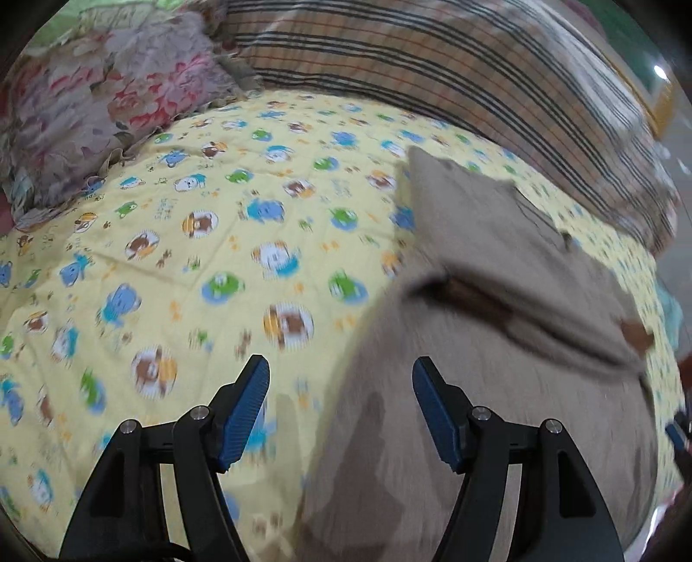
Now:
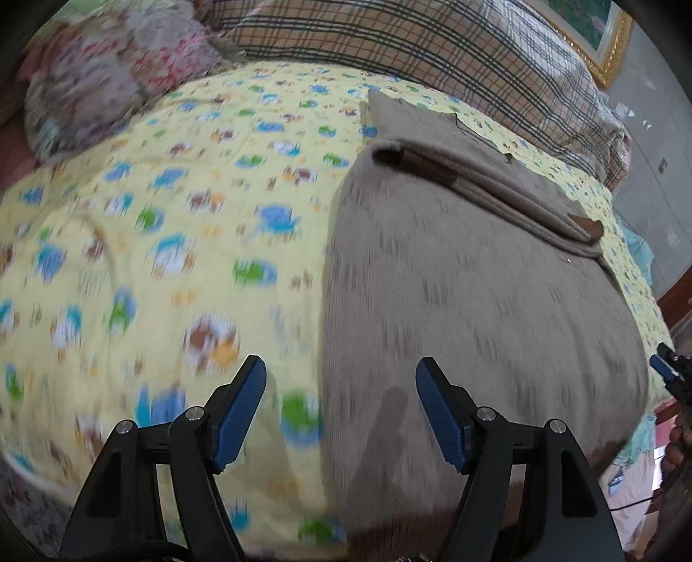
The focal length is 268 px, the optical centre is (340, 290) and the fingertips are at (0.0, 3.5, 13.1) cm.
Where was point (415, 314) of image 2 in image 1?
out of view
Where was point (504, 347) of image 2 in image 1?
out of view
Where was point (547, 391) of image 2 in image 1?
out of view
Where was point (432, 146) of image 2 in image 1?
[489, 273]
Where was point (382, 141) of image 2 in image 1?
[421, 269]
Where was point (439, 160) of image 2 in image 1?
[495, 293]
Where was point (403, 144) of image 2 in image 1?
[450, 272]
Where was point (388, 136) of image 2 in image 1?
[430, 254]
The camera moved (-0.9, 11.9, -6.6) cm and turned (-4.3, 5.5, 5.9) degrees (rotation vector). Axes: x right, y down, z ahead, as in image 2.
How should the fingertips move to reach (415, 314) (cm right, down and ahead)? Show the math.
Same point in image 1: out of view, so can't triangulate
Depth: about 15.5 cm
Right of the camera: about 4.5 cm
Down from the camera: about 1.5 cm
From the fingertips = (right, down, depth) - fingertips = (4.5, 1.5, 15.5) - (0.0, 3.5, 13.1) = (4.5, -2.0, 2.4) cm
Between the fingers? no
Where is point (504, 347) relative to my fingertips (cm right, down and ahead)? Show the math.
Same point in image 1: out of view, so can't triangulate
Depth: about 15.5 cm
Right of the camera: about 11.2 cm
Down from the camera: about 3.9 cm
From the fingertips = (right, down, depth) - fingertips = (11.2, 3.9, 15.5) - (0.0, 3.5, 13.1) = (11.2, 0.4, 2.4) cm
Between the fingers? no
